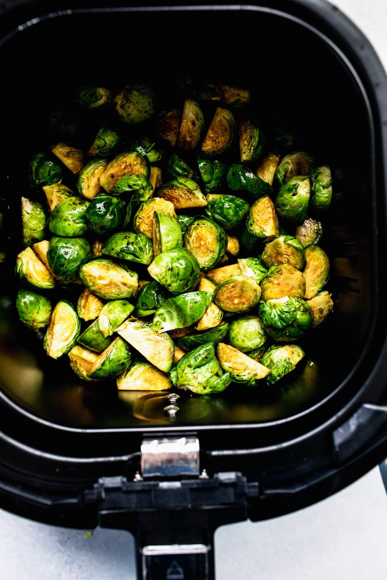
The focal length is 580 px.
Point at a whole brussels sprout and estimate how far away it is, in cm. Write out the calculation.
Position in the image: (33, 309)
Edge pixels: (20, 288), (43, 327)
Span in the image = √((43 − 20)² + (327 − 288)²) = 45 px
Actual span ≈ 2.8 cm
Distance = focal length × actual span / span in the image = 580 × 2.8 / 45 = 36.1 cm
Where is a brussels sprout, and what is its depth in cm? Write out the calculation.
Position in the image: (201, 371)
Edge pixels: (175, 367), (231, 377)
Span in the image = √((231 − 175)² + (377 − 367)²) = 57 px
Actual span ≈ 3.4 cm
Distance = focal length × actual span / span in the image = 580 × 3.4 / 57 = 34.6 cm
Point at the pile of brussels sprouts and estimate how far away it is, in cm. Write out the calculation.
Position in the image: (173, 241)
Edge pixels: (46, 151), (303, 334)
Span in the image = √((303 − 46)² + (334 − 151)²) = 315 px
Actual span ≈ 19.7 cm
Distance = focal length × actual span / span in the image = 580 × 19.7 / 315 = 36.3 cm
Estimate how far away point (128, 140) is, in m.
0.373
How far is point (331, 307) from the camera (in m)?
0.363
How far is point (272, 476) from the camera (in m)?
0.275
